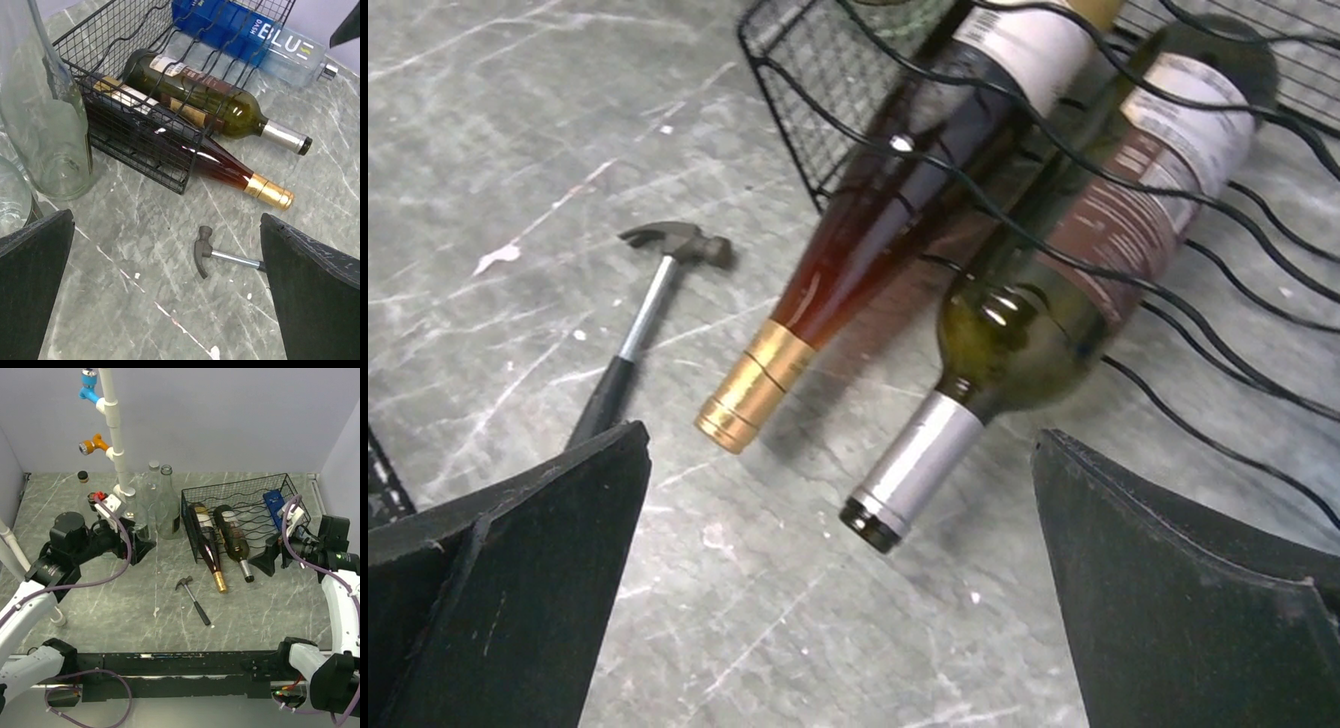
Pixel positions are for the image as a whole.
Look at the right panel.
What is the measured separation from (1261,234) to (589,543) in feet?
1.16

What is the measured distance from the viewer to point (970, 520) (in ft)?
1.08

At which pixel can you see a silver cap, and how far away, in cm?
[917,461], 27.3 cm

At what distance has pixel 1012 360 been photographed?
0.27 metres

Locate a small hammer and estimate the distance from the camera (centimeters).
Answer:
(646, 316), 37.6 centimeters

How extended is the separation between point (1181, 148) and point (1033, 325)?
102 mm

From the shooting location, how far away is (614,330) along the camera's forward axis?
389 mm

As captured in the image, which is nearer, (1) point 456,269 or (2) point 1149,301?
(2) point 1149,301

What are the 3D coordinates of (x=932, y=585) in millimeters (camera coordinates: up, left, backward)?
(-109, -38, -323)

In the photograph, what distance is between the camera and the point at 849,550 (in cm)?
33.4

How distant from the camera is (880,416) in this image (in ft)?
1.15

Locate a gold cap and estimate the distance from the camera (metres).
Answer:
(757, 384), 0.309 metres

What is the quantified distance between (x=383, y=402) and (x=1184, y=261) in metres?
0.47

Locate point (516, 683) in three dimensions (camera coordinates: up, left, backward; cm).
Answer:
(-4.7, 4.9, -9.7)

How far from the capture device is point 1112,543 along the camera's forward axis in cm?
10.0

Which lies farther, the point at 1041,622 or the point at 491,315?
the point at 491,315

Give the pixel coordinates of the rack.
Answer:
(806, 68)

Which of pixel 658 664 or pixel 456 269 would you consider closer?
pixel 658 664

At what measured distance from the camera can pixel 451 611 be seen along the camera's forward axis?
81 mm

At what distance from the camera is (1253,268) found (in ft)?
1.11

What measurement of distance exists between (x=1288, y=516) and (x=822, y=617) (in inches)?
8.97
